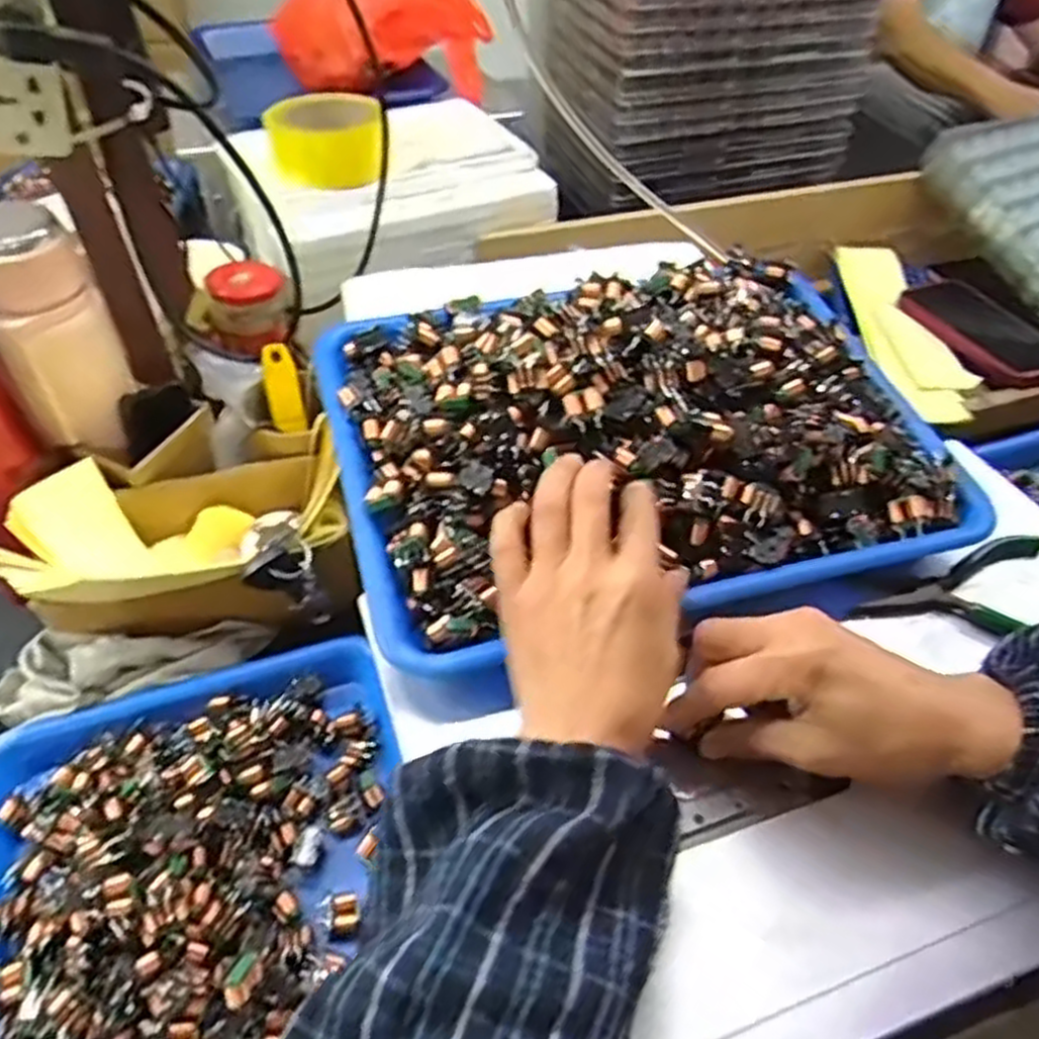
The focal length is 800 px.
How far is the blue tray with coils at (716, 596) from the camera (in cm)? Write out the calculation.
Endpoints: (381, 657), (974, 480)
Real size ~ 34.1 cm
Size in pixels = sqrt((974 - 381)**2 + (657 - 480)**2) = 619 px
Depth = focal length * real size / size in pixels = 800 * 34.1 / 619 = 44.1 cm
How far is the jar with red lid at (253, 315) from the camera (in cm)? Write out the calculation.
Endpoints: (249, 259), (249, 357)
Real size ~ 8.8 cm
Size in pixels = 357 - 259 = 98 px
Depth = focal length * real size / size in pixels = 800 * 8.8 / 98 = 71.8 cm
